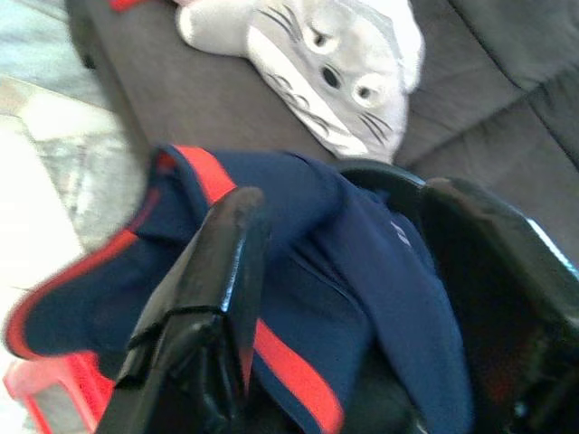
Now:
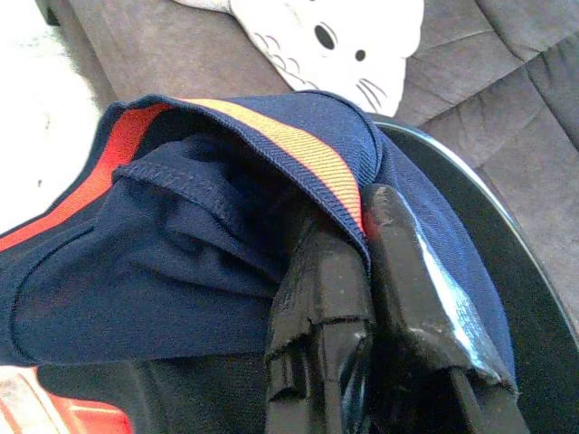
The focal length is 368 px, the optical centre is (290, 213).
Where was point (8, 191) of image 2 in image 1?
[47, 218]
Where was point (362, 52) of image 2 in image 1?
[365, 90]
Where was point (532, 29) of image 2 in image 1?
[530, 61]
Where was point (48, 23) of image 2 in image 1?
[84, 66]
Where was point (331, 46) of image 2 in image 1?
[337, 85]
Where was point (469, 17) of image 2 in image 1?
[470, 52]
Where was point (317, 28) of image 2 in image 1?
[324, 70]
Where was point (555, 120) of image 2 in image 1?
[557, 146]
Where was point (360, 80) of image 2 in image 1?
[364, 115]
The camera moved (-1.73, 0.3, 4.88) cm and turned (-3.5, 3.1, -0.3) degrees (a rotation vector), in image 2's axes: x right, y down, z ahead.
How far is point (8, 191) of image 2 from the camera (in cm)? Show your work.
Same point in image 1: (47, 218)
Lens distortion: small
With the camera's turn undone = (47, 218) rotated by (3.5, -3.1, 0.3) degrees = (17, 194)
Parallax in x = 17 - 8 = 9 px, too small to triangulate
Depth: about 74.8 cm
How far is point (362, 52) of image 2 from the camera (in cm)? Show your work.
Same point in image 1: (365, 90)
Lens distortion: small
With the camera's turn undone = (365, 90) rotated by (3.5, -3.1, 0.3) degrees = (347, 66)
Parallax in x = 347 - 362 = -15 px
Pixels from centre = 347 - 290 = 57 px
Depth = (focal length * move right - pixels from centre * move ahead) / parallax = (368 * (-1.73) - 57 * 4.88) / (-15) = (-636.64 - 278.16) / (-15) = -914.8 / (-15) = 61.0 cm
